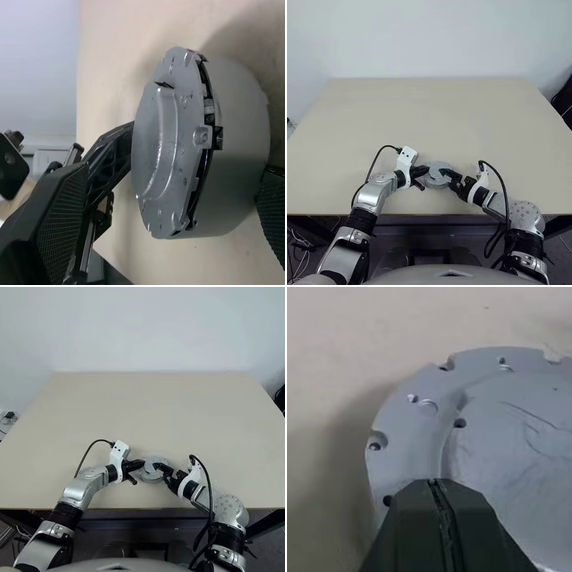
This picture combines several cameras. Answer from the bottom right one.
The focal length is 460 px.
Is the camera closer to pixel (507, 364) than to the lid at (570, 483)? no
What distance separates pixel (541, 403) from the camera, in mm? 126 mm
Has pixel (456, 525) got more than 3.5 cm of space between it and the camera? yes
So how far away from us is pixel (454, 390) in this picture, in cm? 12.8 cm
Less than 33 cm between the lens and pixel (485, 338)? yes
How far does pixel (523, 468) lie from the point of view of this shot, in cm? 11.3 cm
